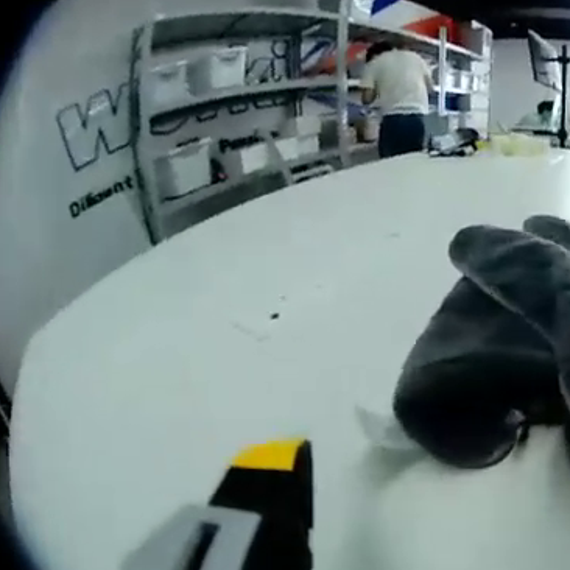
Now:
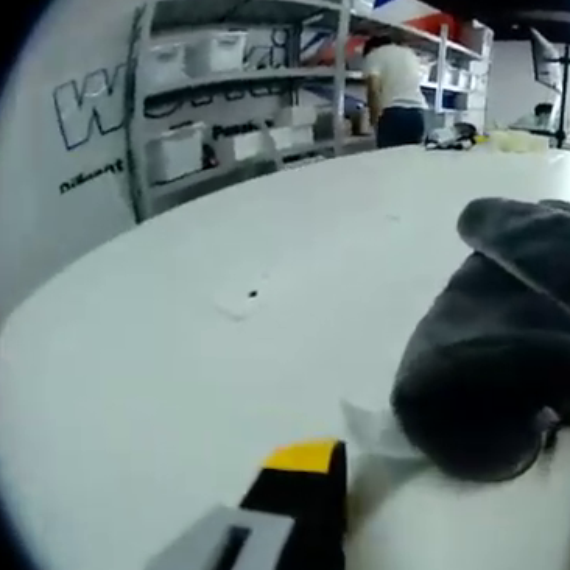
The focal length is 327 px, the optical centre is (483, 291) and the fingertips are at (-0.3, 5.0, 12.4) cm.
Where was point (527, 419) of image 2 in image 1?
[498, 420]
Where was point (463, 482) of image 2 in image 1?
[450, 468]
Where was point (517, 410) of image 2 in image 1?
[493, 412]
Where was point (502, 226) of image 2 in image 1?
[486, 253]
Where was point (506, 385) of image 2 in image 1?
[480, 391]
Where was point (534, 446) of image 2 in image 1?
[510, 439]
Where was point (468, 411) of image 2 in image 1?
[451, 411]
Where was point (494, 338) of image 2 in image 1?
[474, 355]
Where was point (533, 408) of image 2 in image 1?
[504, 411]
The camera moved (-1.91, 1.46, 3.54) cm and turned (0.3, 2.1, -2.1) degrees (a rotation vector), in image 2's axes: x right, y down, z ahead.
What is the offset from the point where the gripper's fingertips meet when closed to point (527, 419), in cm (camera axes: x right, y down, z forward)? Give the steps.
Match in image 1: (498, 420)
Lens distortion: small
Corrected for the turn = (498, 420) rotated by (-0.3, -2.1, 2.1) degrees = (481, 422)
Parallax in x = 481 - 527 = -46 px
Pixels from centre = 481 - 483 = -2 px
Depth = (focal length * move right - pixels from centre * move ahead) / parallax = (327 * (-1.91) - (-2) * 3.54) / (-46) = (-624.57 - (-7.08)) / (-46) = -617.49 / (-46) = 13.4 cm
Right of the camera ≈ 1.9 cm
Down from the camera ≈ 5.6 cm
Offset = (right, down, depth) - fingertips = (1.9, 5.6, 13.4) - (-0.3, 5.0, 12.4) = (2.2, 0.6, 1.0) cm
Would the fingertips close on that exact spot? maybe
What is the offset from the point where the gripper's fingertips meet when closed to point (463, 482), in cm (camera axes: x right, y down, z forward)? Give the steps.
Match in image 1: (450, 468)
Lens distortion: too large to triangulate
Depth ≈ 13.0 cm
Right of the camera ≈ -0.9 cm
Down from the camera ≈ 8.6 cm
Offset = (right, down, depth) - fingertips = (-0.9, 8.6, 13.0) - (-0.3, 5.0, 12.4) = (-0.6, 3.6, 0.6) cm
Would the fingertips close on that exact spot? no
